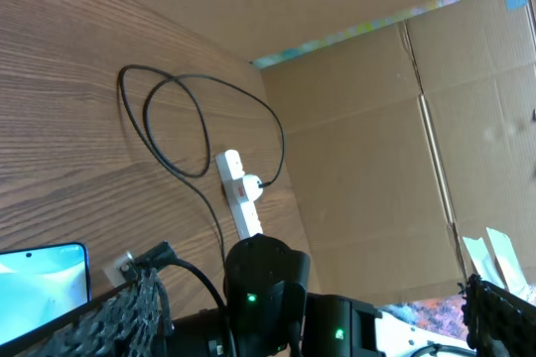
**Is the separation between the phone located at (43, 279) and the tool tip below 50 centimeters? Answer in JSON.**
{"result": true}

